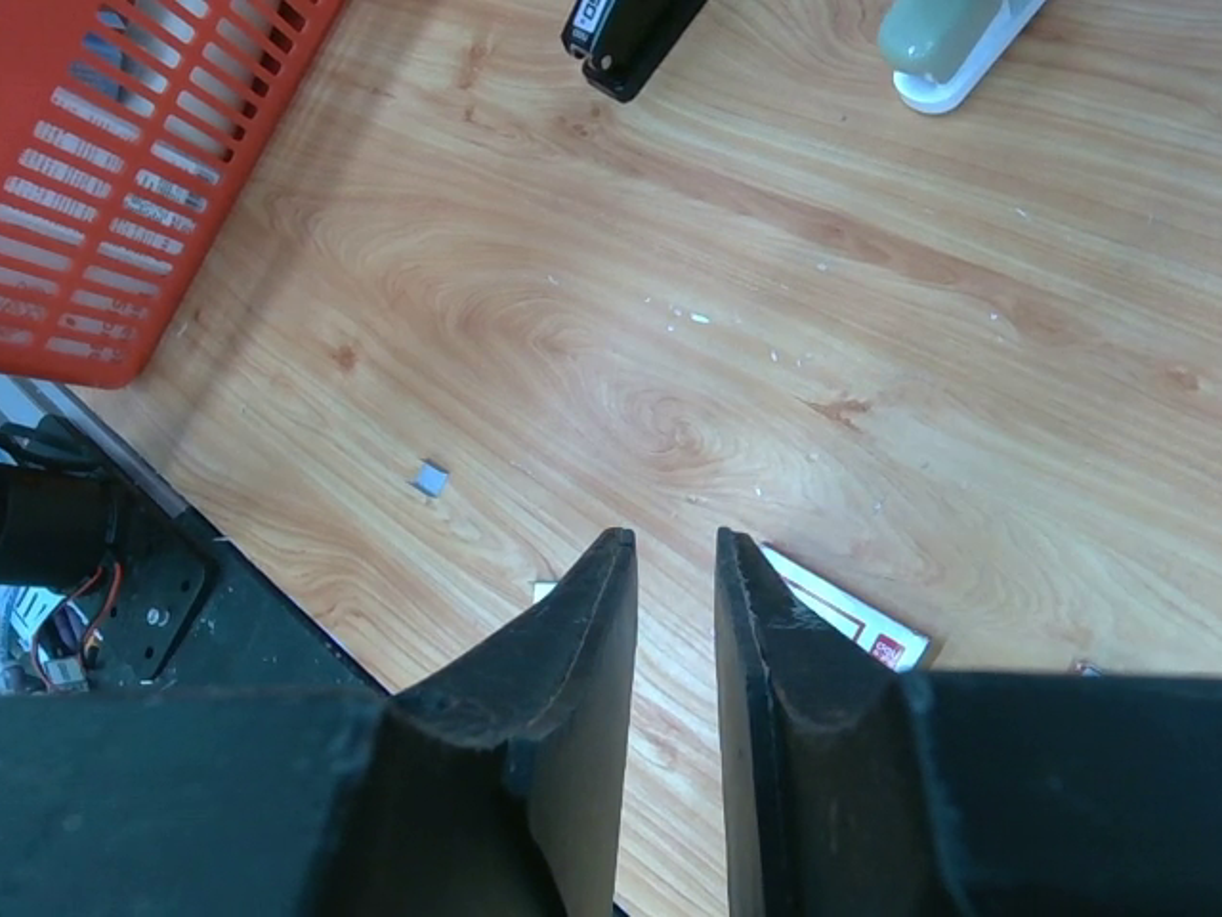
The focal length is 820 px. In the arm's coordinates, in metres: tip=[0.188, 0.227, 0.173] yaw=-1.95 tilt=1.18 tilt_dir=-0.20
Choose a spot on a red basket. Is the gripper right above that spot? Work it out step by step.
Red basket: pixel (77, 115)
Where the gripper would land: (844, 612)
Offset right in the image ≈ -0.334 m
Offset up in the image ≈ 0.242 m
Image right, in the arm's axes = (cos(yaw), sin(yaw)) = (cos(-1.95), sin(-1.95)) = (-0.370, -0.929)
Image up, in the arm's axes = (-sin(yaw), cos(yaw)) = (0.929, -0.370)
Move = offset right * image right + offset up * image up = -0.334 * (-0.370, -0.929) + 0.242 * (0.929, -0.370) = (0.348, 0.221) m
New position = tip + move = (0.188, 0.227) + (0.348, 0.221) = (0.536, 0.448) m
Length of the move = sqrt(0.348^2 + 0.221^2) = 0.412 m
Lined up (within 0.02 m)? 0.412 >= 0.02, so no
